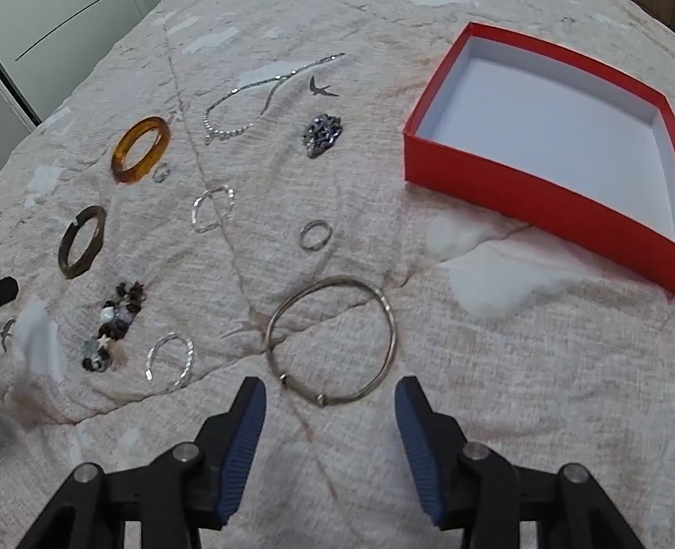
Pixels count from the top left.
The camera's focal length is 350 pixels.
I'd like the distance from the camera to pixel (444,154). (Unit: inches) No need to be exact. Roughly 7in.
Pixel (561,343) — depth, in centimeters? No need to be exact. I'd say 14cm.
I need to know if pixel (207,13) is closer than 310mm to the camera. nope
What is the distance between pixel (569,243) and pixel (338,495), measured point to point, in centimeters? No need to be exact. That's roughly 18cm.
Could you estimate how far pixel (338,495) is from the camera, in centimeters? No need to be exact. It's about 13cm away.
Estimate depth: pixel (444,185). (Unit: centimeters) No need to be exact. The depth is 19cm.
